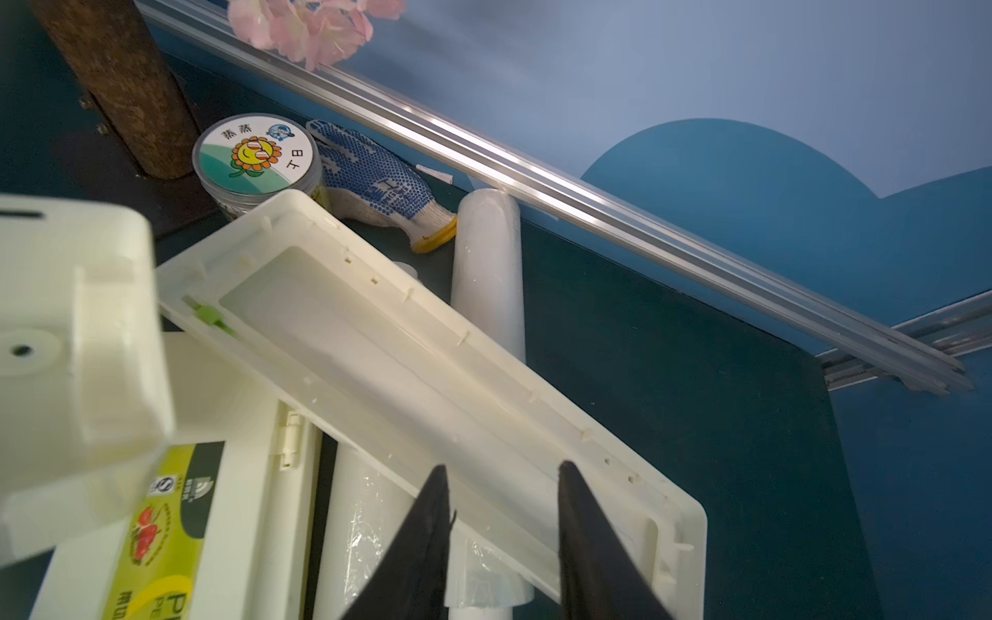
Which gripper-frame move puts the fingers right at the small jar seen at (256, 158)? I need it in cm. Roughly is fine. Number only. Count right and up and forward as positive.

[-19, 6, 22]

Depth to the lid seen at (294, 298), please. I need it in cm. Roughly is fine. Number only.

21

Please report the left/right offset of the lid seen at (294, 298) from the gripper. I need it in cm. Roughly is fine. Number only. Use signs: + is right.

-12

